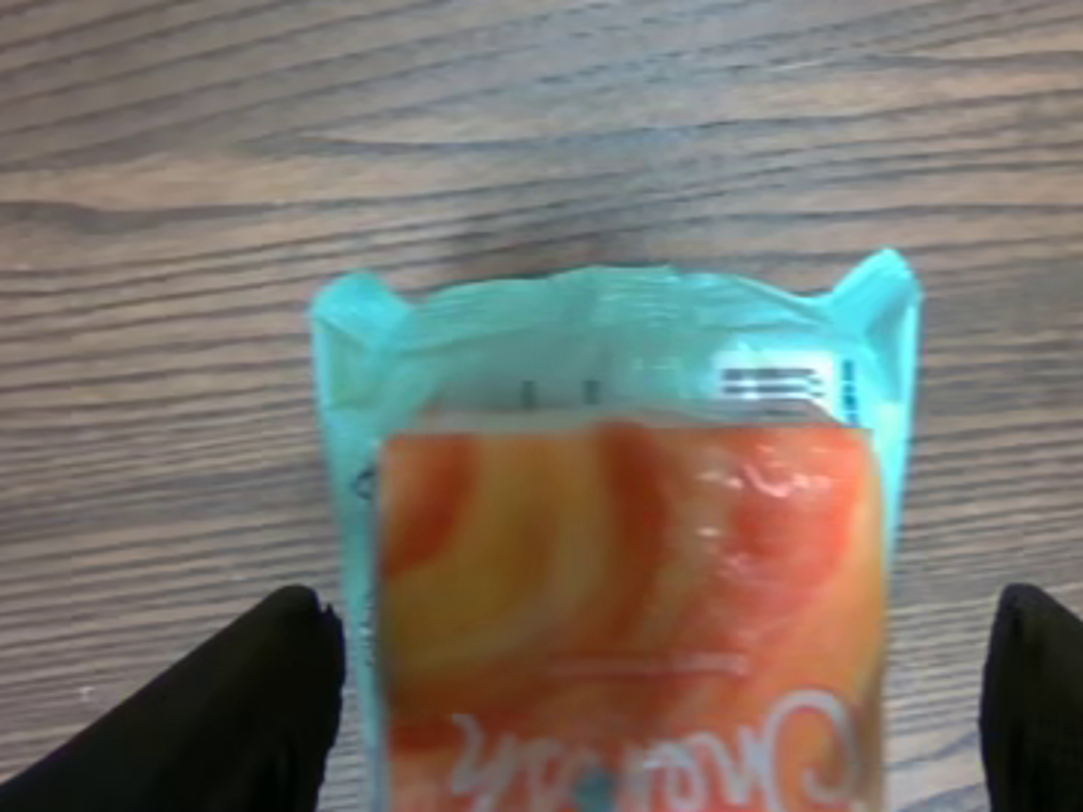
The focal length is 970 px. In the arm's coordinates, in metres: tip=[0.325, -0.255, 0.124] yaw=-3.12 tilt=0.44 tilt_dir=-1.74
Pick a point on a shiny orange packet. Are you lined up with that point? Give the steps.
Shiny orange packet: pixel (632, 566)
Where the gripper would land: (636, 642)
Offset right in the image ≈ -0.001 m
Offset up in the image ≈ 0.007 m
Image right, in the arm's axes = (cos(yaw), sin(yaw)) = (cos(-3.12), sin(-3.12)) = (-1.000, -0.022)
Image up, in the arm's axes = (-sin(yaw), cos(yaw)) = (0.022, -1.000)
Move = offset right · image right + offset up · image up = -0.001 · (-1.000, -0.022) + 0.007 · (0.022, -1.000) = (0.001, -0.007) m
New position = tip + move = (0.325, -0.255) + (0.001, -0.007) = (0.326, -0.262) m
Distance to move = √(0.001² + (-0.007)²) = 0.007 m
Lined up (within 0.02 m)? 0.007 < 0.02, so yes
